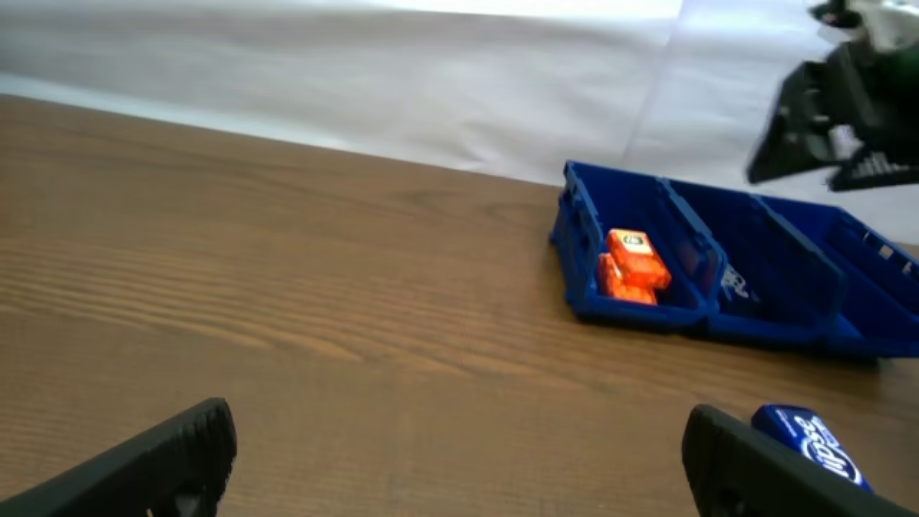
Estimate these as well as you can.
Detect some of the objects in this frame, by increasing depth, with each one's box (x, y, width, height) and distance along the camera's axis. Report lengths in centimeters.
1. blue snack package: [751, 405, 122, 88]; 29.0 cm
2. orange snack package: [597, 254, 59, 50]; 39.0 cm
3. orange snack package: [606, 228, 66, 61]; 39.5 cm
4. blue snack package: [719, 264, 42, 53]; 39.9 cm
5. blue plastic bin: [551, 162, 368, 194]; 43.7 cm

